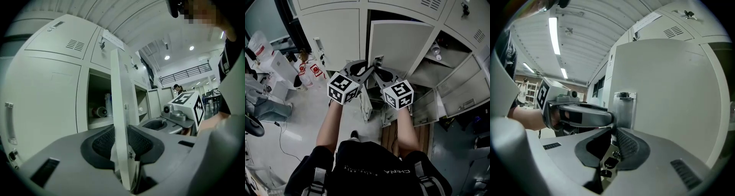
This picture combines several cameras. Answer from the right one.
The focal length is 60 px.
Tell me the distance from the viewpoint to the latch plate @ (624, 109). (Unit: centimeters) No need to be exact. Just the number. 11
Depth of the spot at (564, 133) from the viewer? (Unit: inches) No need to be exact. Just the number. 4
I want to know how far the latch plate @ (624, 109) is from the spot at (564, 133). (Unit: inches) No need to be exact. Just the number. 6
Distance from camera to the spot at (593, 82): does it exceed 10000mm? no
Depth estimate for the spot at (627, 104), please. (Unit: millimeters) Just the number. 109
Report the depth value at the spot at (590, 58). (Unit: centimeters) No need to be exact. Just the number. 202
